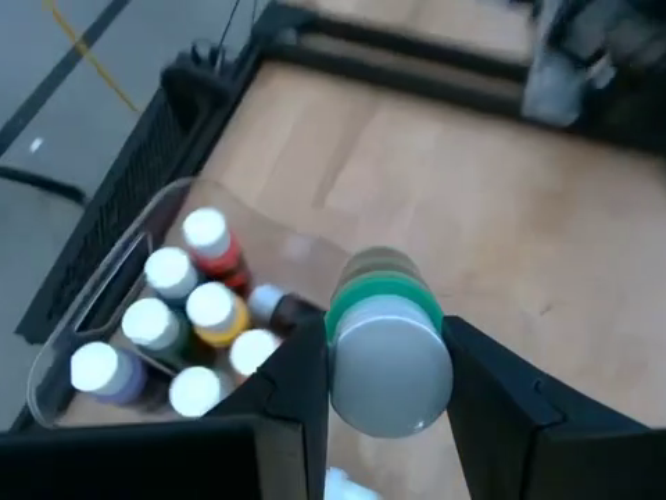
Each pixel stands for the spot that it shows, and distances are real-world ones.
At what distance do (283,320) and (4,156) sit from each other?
1558mm

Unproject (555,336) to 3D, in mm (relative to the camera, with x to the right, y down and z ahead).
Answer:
(182, 71, 360)

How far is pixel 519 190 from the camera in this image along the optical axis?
42.2 centimetres

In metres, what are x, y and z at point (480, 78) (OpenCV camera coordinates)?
(0.158, -0.183, 0.476)

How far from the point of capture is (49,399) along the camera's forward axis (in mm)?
330

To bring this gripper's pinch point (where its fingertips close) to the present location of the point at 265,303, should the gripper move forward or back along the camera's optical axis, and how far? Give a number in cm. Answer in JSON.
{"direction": "forward", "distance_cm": 23.2}

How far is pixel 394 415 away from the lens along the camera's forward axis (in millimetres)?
89

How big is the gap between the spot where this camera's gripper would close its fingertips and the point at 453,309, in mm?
279

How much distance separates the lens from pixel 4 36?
170.8cm

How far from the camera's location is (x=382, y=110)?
1.529 feet

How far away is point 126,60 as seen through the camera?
1.63 m

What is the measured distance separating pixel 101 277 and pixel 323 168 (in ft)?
0.71

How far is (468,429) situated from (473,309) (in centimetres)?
30.5

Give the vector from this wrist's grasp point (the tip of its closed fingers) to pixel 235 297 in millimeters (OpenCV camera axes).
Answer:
(-72, 9, 163)

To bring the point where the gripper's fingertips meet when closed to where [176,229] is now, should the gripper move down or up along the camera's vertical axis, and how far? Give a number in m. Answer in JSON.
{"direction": "up", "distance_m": 0.038}

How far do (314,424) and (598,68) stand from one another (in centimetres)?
47.6

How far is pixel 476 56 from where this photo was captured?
0.48 m

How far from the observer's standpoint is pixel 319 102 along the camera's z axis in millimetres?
471

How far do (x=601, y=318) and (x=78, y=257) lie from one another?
1.447 ft

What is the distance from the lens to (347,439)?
32.8 cm

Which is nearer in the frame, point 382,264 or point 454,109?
point 382,264

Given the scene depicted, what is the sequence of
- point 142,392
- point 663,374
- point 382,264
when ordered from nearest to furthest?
point 382,264 < point 142,392 < point 663,374

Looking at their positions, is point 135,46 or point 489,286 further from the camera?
point 135,46

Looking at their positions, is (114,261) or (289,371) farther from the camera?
(114,261)

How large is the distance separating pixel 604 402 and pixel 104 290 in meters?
0.40

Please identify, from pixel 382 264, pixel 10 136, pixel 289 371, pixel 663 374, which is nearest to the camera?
pixel 289 371

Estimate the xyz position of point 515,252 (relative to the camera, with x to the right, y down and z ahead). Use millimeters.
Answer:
(162, 2, 394)
